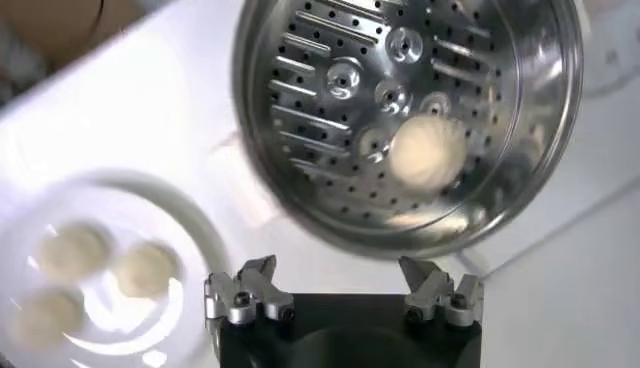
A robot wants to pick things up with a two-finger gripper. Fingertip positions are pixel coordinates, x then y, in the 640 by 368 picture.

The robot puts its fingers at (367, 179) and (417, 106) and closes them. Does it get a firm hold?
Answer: No

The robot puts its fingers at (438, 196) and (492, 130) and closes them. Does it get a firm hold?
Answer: No

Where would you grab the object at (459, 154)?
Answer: [[413, 194], [436, 108]]

